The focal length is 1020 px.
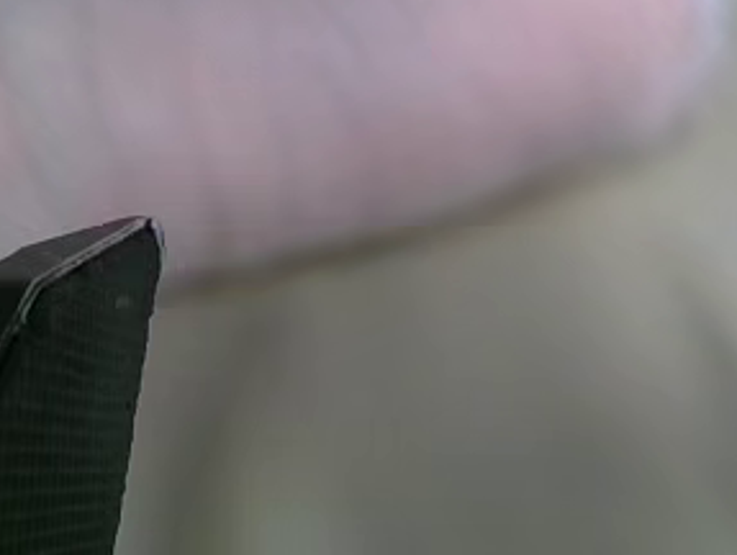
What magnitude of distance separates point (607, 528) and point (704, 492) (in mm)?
17

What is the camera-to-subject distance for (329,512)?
5.20 inches

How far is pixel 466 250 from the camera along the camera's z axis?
16.0cm

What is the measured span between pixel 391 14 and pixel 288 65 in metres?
0.024

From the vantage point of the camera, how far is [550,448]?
0.483 feet

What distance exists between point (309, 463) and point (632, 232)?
7.2 centimetres

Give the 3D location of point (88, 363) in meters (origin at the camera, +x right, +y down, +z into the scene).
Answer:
(-0.023, 0.007, 0.085)

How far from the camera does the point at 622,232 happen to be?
17.1 cm

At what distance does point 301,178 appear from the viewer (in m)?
0.153

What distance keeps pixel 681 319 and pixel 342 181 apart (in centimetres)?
6.1

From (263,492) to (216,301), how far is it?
27mm

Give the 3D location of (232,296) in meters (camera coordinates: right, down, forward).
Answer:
(-0.019, 0.002, 0.141)

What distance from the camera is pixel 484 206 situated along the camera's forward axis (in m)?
0.164

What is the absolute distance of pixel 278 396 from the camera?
0.137 metres

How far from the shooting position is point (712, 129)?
185 mm

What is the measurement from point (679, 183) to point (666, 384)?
0.132 ft

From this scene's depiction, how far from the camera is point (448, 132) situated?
167 mm

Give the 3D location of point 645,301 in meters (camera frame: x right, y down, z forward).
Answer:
(0.046, 0.004, 0.166)
